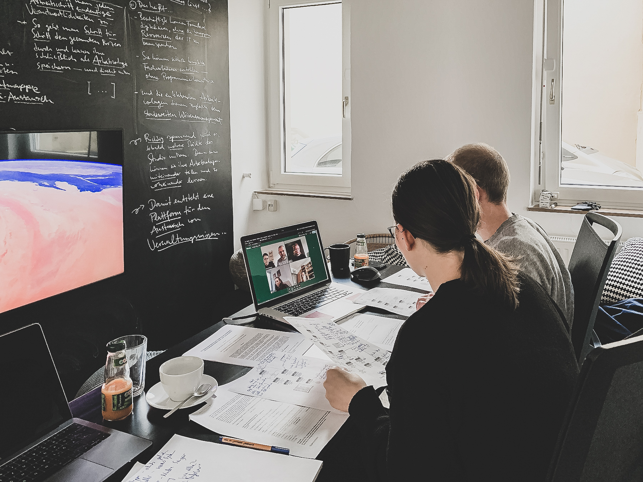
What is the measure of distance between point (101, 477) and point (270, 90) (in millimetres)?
3487

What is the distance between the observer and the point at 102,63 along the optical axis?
249 centimetres

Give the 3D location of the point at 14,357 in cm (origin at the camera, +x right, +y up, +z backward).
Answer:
(-63, -24, -107)

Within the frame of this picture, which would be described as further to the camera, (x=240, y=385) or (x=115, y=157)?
(x=115, y=157)

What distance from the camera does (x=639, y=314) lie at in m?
2.19

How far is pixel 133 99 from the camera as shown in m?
2.71

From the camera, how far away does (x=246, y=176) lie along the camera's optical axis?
3891 millimetres

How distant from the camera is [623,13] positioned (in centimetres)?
296

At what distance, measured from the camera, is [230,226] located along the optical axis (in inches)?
145

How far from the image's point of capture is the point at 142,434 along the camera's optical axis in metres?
1.12

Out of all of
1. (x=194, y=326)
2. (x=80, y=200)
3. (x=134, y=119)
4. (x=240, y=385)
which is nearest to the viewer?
(x=240, y=385)

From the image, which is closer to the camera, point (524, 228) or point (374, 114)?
point (524, 228)

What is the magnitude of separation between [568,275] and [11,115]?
221cm

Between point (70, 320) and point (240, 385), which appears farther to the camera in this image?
point (70, 320)

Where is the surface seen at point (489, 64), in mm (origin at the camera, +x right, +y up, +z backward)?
(1019, 1073, -3164)

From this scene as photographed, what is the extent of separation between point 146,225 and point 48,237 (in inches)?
30.2

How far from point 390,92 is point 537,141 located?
3.21 ft

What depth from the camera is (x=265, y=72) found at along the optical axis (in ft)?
13.3

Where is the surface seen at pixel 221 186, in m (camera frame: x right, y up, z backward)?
(-0.68, 0.37, -3.53)

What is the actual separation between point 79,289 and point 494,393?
1939mm

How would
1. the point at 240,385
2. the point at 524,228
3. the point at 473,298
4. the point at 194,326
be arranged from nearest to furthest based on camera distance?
the point at 473,298 → the point at 240,385 → the point at 524,228 → the point at 194,326

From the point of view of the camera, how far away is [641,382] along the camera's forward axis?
68cm

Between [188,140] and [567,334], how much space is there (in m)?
2.58
